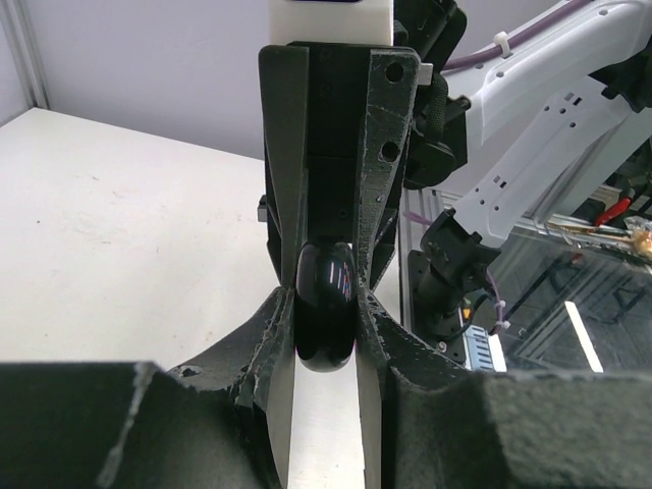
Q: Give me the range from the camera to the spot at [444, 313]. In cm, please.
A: 55.7 cm
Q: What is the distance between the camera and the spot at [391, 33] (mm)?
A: 183 mm
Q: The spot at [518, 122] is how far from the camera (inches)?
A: 28.2 in
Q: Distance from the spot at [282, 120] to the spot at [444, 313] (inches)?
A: 17.7 in
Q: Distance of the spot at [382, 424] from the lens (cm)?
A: 7.1 cm
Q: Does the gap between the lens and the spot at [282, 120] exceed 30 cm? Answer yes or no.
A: no
